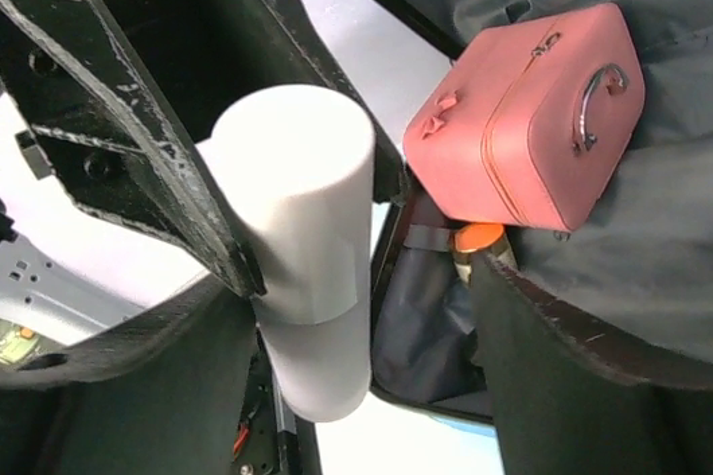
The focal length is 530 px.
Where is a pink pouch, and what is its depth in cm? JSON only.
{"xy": [525, 131], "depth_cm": 39.3}
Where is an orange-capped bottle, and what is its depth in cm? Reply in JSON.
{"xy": [478, 236], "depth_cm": 49.8}
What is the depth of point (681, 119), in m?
0.480
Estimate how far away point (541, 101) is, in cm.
40.2
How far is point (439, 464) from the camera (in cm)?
45.4
